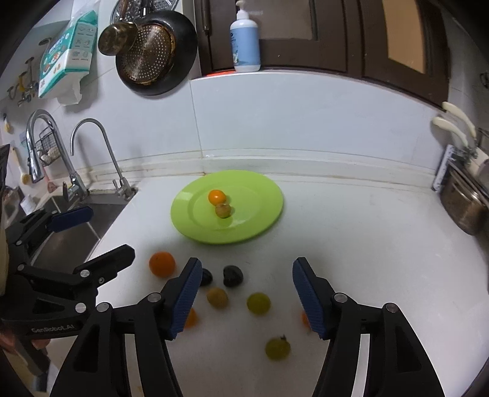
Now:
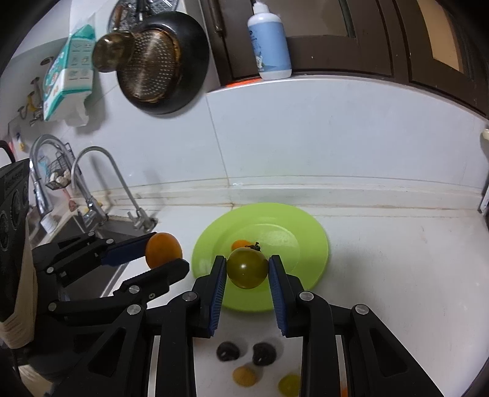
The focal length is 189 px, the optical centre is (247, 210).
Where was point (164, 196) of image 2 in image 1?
[145, 168]
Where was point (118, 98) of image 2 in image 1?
[111, 80]
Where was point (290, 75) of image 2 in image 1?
[259, 69]
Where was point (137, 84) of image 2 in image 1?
[135, 68]
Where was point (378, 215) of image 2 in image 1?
[329, 183]
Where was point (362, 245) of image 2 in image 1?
[313, 202]
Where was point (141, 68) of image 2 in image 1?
[140, 55]
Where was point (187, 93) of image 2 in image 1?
[175, 79]
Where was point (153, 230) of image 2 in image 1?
[132, 198]
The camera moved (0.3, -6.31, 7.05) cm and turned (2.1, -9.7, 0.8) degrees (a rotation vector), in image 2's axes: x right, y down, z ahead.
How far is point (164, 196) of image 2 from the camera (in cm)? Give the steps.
Same point in image 1: (145, 168)
Lens distortion: too large to triangulate
Depth by eye ≈ 46.8 cm
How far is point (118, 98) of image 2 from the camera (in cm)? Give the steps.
Same point in image 1: (111, 80)
Lens distortion: too large to triangulate
Depth by eye ≈ 31.5 cm
